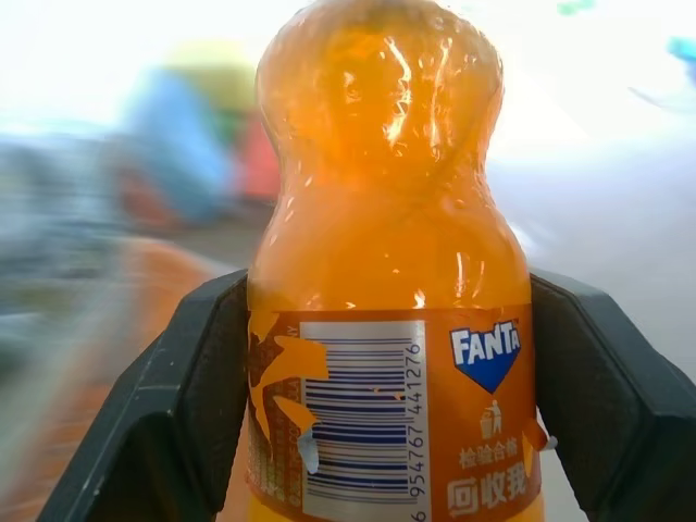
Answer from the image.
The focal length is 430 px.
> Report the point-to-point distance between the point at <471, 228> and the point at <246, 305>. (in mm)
46
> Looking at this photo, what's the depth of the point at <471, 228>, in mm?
80
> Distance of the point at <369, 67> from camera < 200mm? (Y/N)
Y.
